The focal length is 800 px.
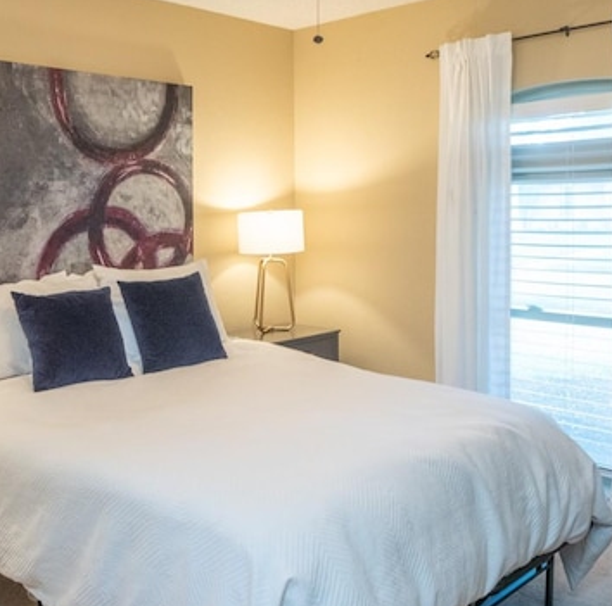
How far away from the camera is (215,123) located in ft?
15.5

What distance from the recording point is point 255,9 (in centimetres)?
461

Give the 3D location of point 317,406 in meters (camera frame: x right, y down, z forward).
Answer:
(0.04, 0.37, 2.85)

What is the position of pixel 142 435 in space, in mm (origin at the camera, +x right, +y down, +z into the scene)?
(-514, 418, 2470)

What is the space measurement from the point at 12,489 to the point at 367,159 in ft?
10.0

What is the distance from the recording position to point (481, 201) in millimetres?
4230

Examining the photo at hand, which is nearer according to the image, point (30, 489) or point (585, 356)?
point (30, 489)

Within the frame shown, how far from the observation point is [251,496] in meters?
1.98

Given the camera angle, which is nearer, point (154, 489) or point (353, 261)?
point (154, 489)

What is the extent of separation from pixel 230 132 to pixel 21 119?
1.41 metres

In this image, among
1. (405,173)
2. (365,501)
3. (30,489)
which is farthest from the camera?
(405,173)

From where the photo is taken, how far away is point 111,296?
362 centimetres

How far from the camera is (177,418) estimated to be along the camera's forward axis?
2.67m

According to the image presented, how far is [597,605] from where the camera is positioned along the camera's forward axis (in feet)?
9.96

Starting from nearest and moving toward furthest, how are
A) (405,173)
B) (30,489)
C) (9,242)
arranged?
(30,489), (9,242), (405,173)

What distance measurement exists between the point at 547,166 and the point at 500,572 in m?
2.40

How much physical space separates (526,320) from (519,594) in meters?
1.59

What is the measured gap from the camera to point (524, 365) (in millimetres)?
4275

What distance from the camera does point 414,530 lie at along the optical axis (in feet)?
6.84

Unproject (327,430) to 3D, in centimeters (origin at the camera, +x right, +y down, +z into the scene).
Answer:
(7, 40, 252)

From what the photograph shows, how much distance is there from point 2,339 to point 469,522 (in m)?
2.03

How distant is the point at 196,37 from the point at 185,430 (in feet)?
9.16
